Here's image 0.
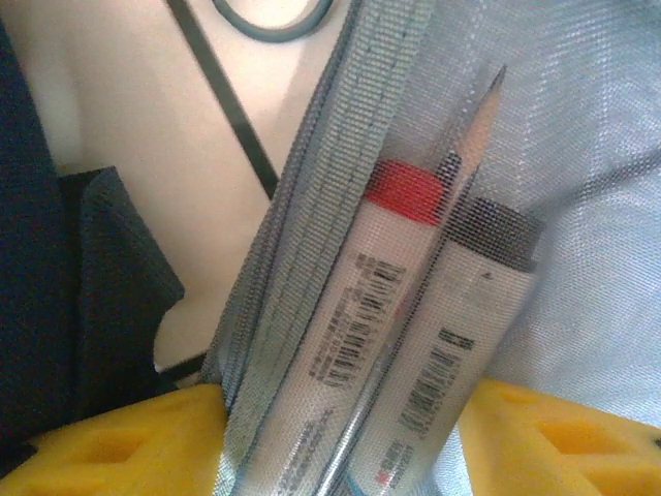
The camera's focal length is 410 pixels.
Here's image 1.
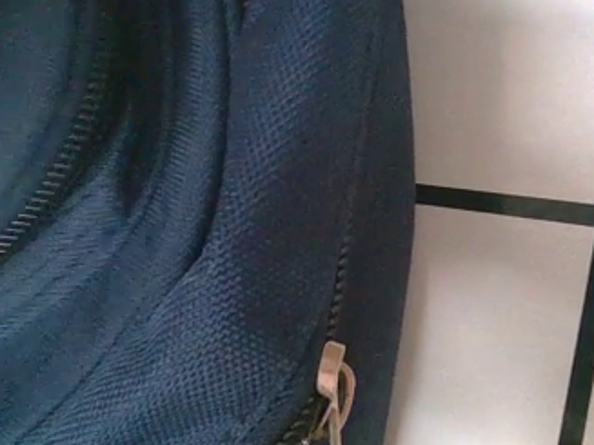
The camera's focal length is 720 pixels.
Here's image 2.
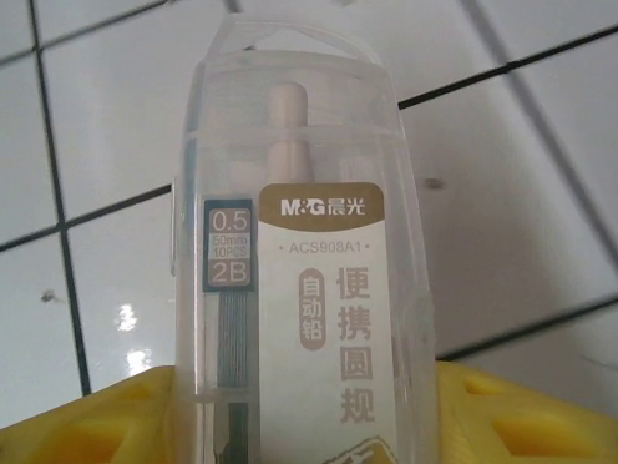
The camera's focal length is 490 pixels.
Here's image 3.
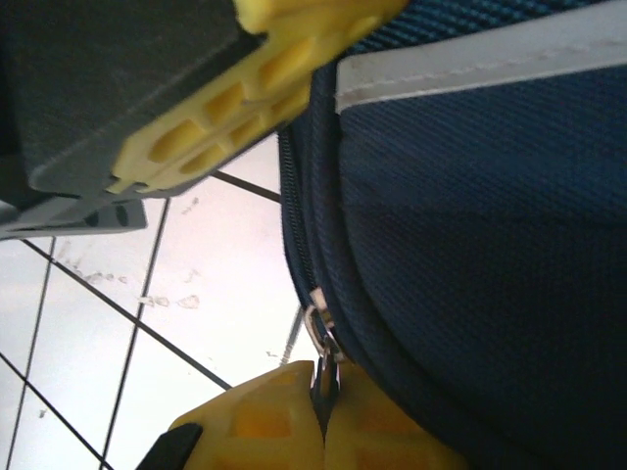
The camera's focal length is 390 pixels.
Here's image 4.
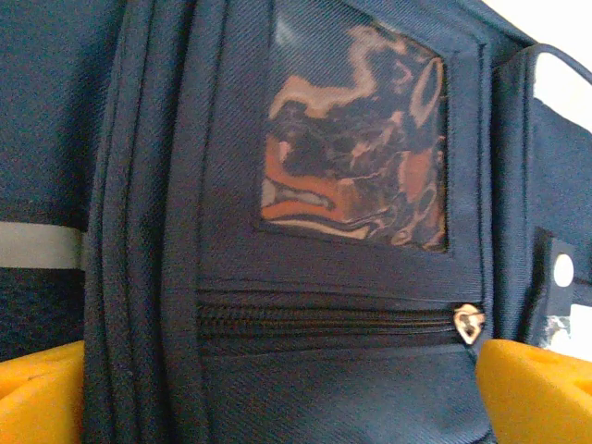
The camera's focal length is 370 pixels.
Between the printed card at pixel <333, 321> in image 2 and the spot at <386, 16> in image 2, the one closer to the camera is the printed card at pixel <333, 321> in image 2.
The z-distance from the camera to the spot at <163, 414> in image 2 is 7.5 centimetres.
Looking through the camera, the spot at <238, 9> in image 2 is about 23.0 centimetres away.
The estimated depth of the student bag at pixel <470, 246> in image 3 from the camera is 6.0 centimetres.
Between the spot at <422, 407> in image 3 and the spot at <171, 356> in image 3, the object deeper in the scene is the spot at <171, 356> in image 3.
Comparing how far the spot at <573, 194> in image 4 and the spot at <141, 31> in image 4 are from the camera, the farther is the spot at <573, 194> in image 4.
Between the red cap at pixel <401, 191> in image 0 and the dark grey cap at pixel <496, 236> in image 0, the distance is 1.9 centimetres.
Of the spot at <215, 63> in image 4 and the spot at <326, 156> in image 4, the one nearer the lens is the spot at <215, 63> in image 4.
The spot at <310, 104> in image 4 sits 11.8 centimetres from the camera.
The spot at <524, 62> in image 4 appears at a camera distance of 16.0 centimetres.
